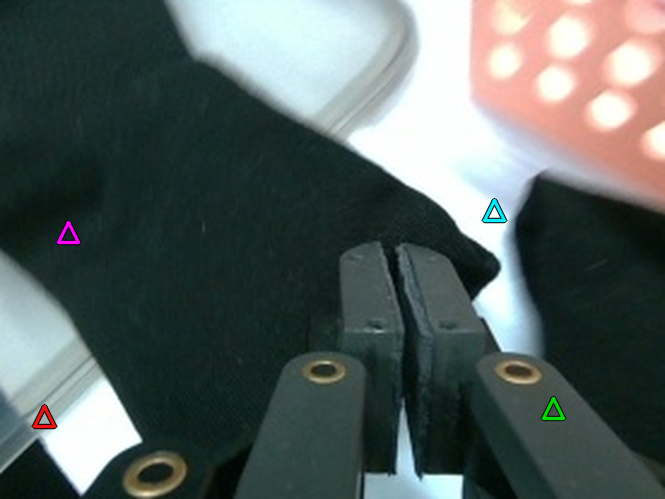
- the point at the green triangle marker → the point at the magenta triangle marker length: 12.2 cm
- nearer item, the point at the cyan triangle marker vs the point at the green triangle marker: the point at the green triangle marker
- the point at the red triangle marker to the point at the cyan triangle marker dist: 12.8 cm
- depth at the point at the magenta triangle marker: 13.6 cm
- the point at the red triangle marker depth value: 13.1 cm
